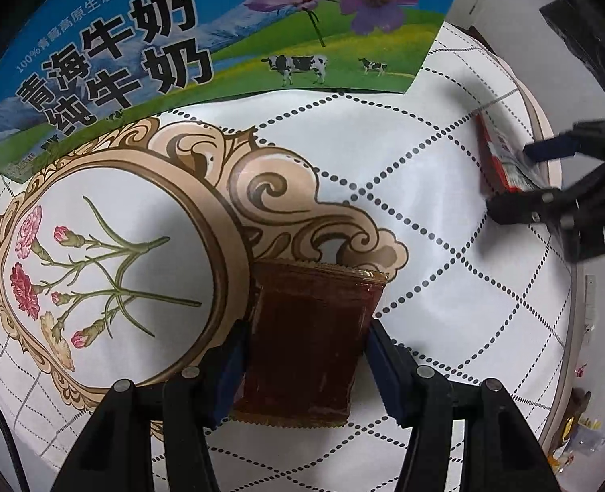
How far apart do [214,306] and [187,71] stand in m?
0.122

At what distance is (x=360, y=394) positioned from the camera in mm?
112

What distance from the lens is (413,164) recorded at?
0.389ft

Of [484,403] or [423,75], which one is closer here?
[484,403]

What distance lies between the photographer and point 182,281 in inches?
4.53

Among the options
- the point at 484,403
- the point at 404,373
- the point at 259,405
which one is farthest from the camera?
the point at 259,405

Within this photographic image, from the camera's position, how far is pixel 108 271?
11.2cm

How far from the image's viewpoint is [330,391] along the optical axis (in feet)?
0.311

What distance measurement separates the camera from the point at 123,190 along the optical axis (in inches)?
4.51

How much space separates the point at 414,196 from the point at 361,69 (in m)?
0.075

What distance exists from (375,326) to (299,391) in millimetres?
44

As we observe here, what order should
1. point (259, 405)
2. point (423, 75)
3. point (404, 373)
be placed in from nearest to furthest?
1. point (404, 373)
2. point (259, 405)
3. point (423, 75)

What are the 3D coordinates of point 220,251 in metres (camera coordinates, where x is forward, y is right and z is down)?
(0.117, -0.040, 0.002)

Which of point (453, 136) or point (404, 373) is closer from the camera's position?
point (404, 373)

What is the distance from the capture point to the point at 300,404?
0.094 meters

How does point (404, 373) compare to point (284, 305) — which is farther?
point (284, 305)

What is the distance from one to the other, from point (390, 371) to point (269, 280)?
58mm

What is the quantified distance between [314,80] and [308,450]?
21.3cm

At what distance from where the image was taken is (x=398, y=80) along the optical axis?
0.111 meters

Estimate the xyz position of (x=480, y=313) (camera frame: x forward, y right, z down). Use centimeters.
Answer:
(11.7, 10.8, 3.9)

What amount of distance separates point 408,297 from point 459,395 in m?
0.065

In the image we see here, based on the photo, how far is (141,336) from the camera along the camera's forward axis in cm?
11.2

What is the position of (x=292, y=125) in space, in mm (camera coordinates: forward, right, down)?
(119, -5, -64)
